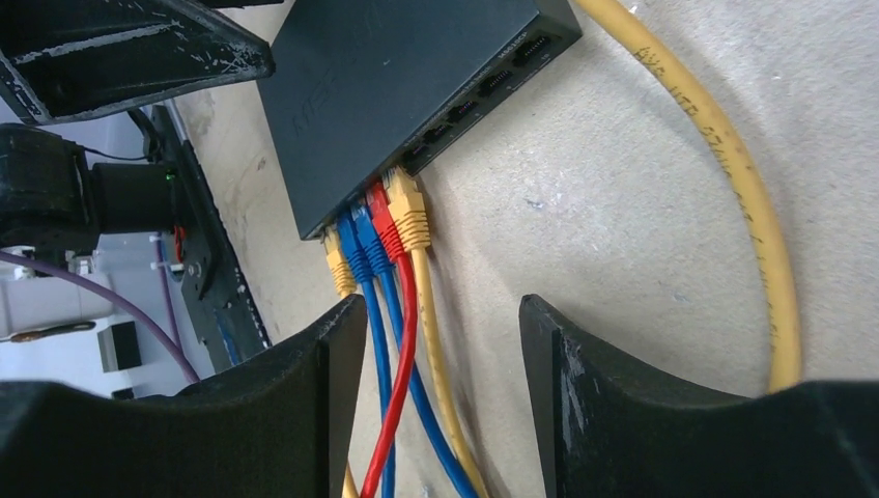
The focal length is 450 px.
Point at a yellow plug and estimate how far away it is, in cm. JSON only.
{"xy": [407, 210], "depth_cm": 18.0}
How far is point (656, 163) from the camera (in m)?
0.128
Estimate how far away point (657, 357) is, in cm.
13.3
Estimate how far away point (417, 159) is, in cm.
18.4
